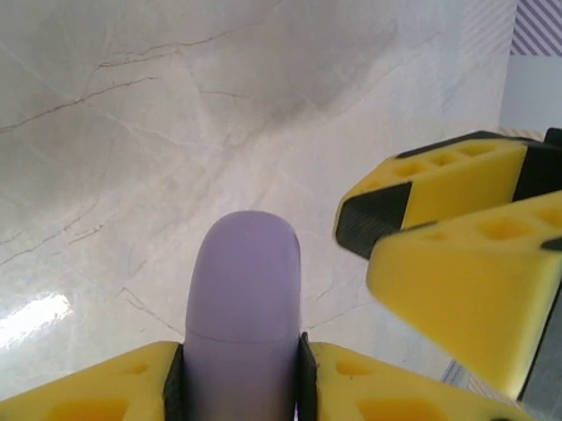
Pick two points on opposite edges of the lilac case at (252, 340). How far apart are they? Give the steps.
Actual size ≈ 1.9 cm
Endpoints: (185, 336), (297, 344)
Size in pixels = √((297 − 185)² + (344 − 336)²) = 112 px
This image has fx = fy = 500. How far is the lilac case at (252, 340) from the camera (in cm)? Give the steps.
Distance = focal length × actual size / size in pixels = 500 × 1.9 / 112 = 8.5 cm
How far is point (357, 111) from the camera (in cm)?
25.9
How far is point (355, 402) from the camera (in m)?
0.067
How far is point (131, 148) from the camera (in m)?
0.145
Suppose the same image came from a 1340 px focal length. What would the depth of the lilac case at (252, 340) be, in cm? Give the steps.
Distance = focal length × actual size / size in pixels = 1340 × 1.9 / 112 = 22.7 cm
